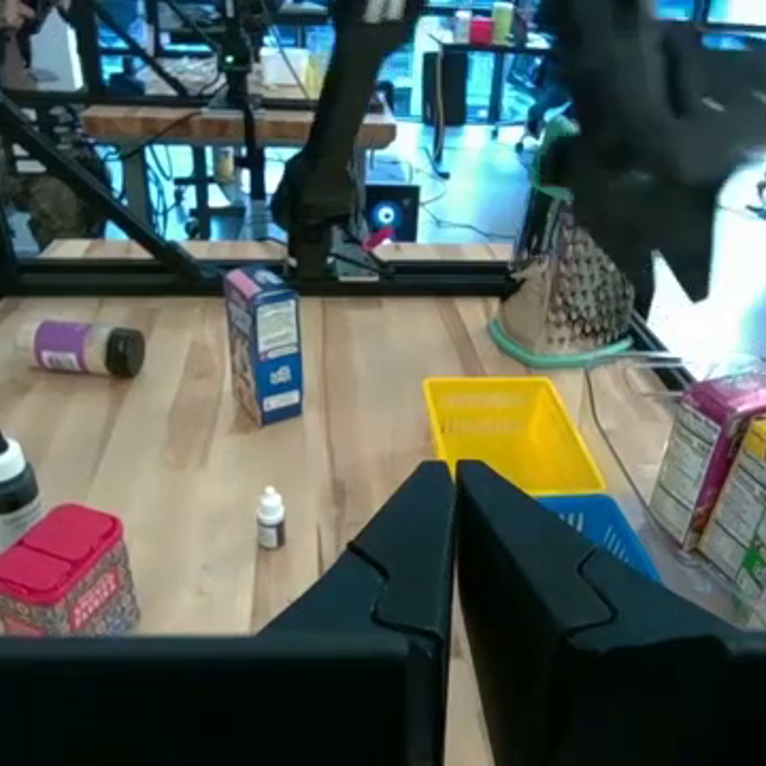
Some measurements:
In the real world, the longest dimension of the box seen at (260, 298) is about 5.2 inches.
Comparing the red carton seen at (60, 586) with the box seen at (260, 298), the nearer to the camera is the red carton.
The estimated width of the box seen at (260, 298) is 2.4 inches.
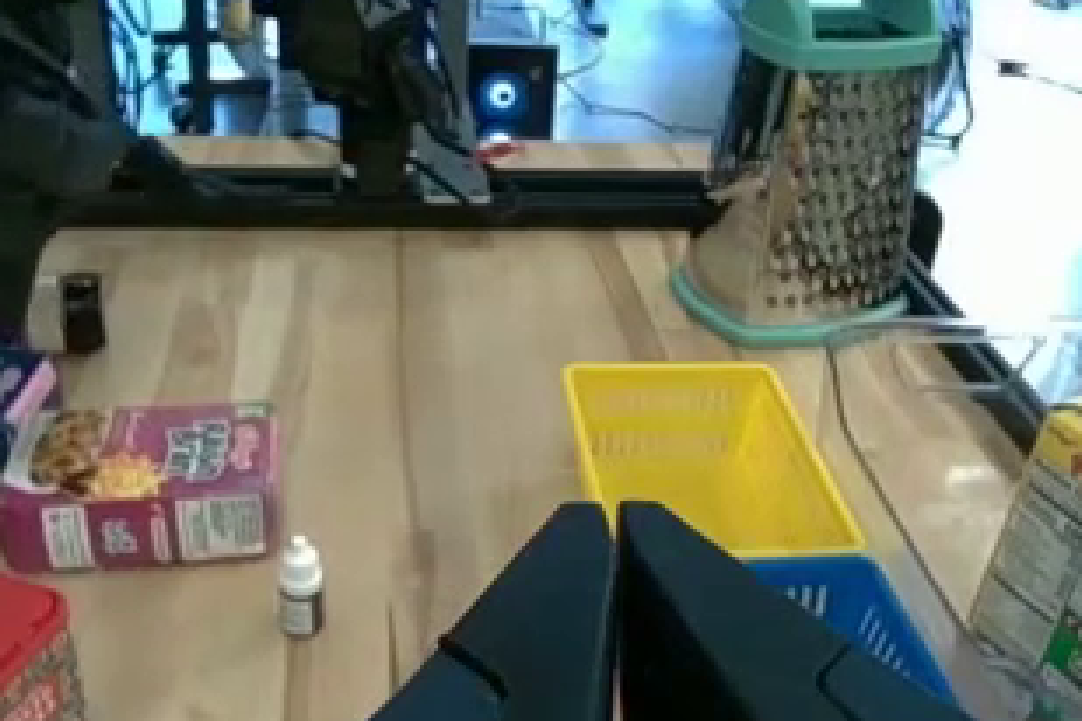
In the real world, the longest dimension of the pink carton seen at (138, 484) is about 4.8 inches.
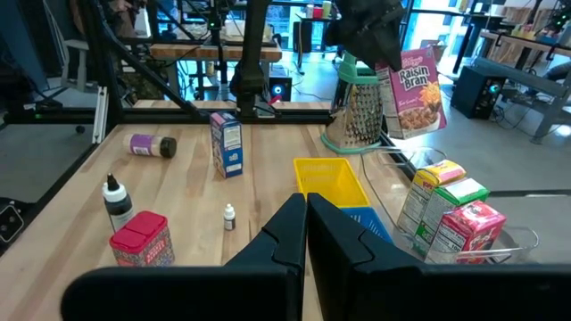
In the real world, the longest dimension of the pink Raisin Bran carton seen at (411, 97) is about 4.8 inches.
